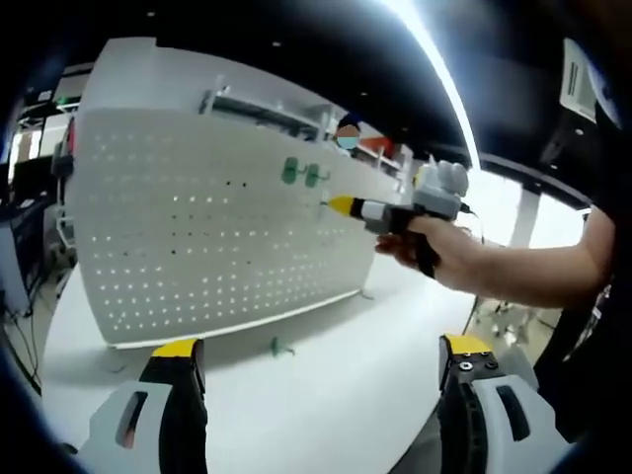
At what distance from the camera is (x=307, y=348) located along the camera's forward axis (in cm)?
38.0

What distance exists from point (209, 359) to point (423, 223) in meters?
0.387

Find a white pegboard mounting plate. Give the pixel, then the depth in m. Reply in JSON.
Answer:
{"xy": [198, 227], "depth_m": 0.267}

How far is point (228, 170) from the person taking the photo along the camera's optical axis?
26.7 cm

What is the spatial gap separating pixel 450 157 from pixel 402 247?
5.503 metres

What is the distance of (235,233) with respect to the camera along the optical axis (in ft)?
1.023

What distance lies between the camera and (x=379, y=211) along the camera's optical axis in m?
0.248

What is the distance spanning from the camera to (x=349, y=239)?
52.0cm

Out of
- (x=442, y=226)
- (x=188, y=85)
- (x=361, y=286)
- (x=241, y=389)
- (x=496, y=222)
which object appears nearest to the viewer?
(x=442, y=226)

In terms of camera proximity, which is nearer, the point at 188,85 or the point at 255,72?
the point at 188,85

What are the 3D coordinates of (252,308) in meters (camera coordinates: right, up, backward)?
(-0.134, -0.133, -0.388)

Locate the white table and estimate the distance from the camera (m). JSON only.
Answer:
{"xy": [316, 385], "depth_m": 0.293}

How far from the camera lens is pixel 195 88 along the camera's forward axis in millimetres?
1713

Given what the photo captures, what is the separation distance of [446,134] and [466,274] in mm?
4769

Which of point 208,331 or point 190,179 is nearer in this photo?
point 190,179

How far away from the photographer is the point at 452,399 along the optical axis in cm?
4.8

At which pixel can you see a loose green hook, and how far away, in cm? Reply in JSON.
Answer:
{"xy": [278, 348], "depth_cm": 36.2}

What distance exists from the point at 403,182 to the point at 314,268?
4.956 meters

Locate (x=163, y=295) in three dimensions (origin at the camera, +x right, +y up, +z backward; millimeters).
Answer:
(-244, -84, -253)

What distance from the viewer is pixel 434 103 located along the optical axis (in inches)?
99.79
